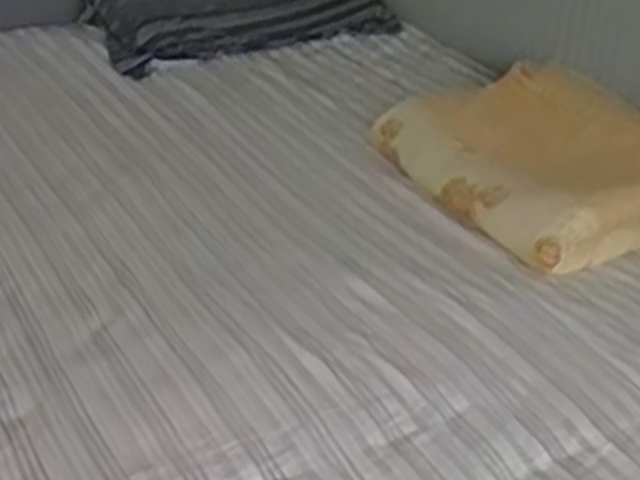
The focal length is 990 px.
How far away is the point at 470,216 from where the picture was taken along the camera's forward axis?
58.95 inches

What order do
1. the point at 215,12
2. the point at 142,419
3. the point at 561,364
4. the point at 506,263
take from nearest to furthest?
1. the point at 142,419
2. the point at 561,364
3. the point at 506,263
4. the point at 215,12

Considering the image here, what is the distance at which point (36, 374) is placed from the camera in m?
1.210

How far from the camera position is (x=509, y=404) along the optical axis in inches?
46.68

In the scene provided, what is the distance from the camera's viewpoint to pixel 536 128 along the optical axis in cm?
156.8

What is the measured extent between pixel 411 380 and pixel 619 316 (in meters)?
0.336

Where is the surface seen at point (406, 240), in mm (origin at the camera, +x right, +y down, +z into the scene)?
(127, 1, 1464)

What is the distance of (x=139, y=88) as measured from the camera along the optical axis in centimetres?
204.4

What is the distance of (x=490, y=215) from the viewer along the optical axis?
1.483 metres

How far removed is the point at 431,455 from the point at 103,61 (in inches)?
52.02

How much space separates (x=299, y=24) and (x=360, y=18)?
0.140 metres

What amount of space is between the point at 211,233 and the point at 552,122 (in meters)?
0.573

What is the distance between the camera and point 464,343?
1.282 m

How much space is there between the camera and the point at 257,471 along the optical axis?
3.540ft

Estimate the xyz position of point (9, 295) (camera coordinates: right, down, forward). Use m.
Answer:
(-0.430, 0.077, 1.358)

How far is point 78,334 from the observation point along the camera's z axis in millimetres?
1286

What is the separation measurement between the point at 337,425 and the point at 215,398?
14.7 cm

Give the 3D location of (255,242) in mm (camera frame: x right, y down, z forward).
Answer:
(-94, 3, 1442)

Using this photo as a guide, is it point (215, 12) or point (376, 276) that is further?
point (215, 12)

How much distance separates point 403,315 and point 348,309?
0.242 feet

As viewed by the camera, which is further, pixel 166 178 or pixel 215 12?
pixel 215 12

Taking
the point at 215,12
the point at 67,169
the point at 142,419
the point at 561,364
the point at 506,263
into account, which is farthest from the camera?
the point at 215,12

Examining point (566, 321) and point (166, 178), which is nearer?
point (566, 321)
